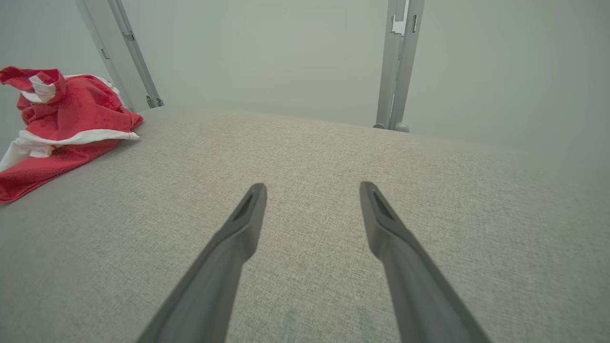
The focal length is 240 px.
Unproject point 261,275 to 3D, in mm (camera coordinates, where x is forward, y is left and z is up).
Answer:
(179, 32, -81)

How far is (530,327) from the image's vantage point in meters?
0.137

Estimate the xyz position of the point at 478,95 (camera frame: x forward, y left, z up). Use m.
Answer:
(0.539, -0.406, 0.173)

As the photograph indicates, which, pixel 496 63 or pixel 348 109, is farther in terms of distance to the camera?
pixel 348 109

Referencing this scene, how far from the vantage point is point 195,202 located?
0.251m

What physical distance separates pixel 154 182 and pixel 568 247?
1.360 feet

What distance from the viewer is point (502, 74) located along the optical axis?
497 millimetres

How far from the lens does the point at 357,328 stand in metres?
0.146

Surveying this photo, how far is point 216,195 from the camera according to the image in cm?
25.6

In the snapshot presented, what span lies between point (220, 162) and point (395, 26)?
1.678 ft

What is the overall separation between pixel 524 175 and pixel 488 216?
0.099 m

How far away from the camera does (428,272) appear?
0.212 feet

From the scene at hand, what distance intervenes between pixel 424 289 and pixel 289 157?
0.837 ft

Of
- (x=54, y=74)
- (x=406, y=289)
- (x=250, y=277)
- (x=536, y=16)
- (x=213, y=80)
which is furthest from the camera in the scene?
(x=213, y=80)

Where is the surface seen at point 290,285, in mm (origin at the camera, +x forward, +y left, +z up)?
(171, 10, -84)

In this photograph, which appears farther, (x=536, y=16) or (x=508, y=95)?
(x=508, y=95)

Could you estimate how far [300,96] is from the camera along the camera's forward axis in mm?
740

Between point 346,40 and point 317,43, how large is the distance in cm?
7.9

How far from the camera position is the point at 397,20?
53.2 centimetres

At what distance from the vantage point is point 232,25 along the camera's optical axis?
0.711m

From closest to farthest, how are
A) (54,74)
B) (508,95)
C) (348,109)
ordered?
(54,74) → (508,95) → (348,109)

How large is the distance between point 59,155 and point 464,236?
53.7 centimetres

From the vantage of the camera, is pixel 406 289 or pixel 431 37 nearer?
pixel 406 289
